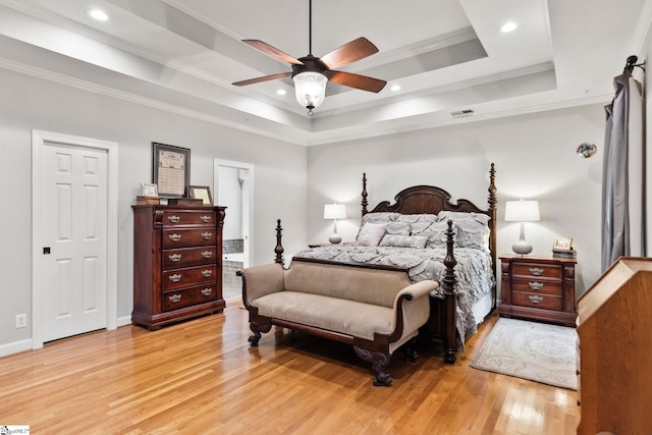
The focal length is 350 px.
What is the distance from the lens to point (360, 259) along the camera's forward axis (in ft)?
11.0

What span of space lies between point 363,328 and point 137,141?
3368 millimetres

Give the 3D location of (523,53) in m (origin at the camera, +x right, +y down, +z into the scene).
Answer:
(1.95, -1.62, 3.48)

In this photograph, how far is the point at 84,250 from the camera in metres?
3.71

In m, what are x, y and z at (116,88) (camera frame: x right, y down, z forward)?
(-2.25, -1.39, 3.78)

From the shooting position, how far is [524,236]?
14.4 feet

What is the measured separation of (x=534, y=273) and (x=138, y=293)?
454 centimetres

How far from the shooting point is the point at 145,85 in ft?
12.1

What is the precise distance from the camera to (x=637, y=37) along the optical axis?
8.54ft

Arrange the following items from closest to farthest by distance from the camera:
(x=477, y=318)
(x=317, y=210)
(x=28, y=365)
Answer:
(x=28, y=365), (x=477, y=318), (x=317, y=210)

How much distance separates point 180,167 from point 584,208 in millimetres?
5012

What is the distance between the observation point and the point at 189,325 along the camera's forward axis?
13.2 ft

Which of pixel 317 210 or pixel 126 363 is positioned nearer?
pixel 126 363

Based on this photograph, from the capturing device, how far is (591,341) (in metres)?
1.03

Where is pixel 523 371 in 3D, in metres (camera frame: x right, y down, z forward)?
(1.56, 1.22, 2.78)

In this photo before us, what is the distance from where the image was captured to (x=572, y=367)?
2.83 m

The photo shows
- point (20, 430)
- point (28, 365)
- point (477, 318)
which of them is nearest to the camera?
point (20, 430)

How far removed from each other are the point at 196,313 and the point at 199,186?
163cm

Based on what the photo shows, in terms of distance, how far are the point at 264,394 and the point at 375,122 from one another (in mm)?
3936

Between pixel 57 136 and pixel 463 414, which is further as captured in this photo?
pixel 57 136

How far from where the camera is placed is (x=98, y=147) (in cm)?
377

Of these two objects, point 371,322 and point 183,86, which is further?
point 183,86

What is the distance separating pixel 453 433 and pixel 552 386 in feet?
3.40
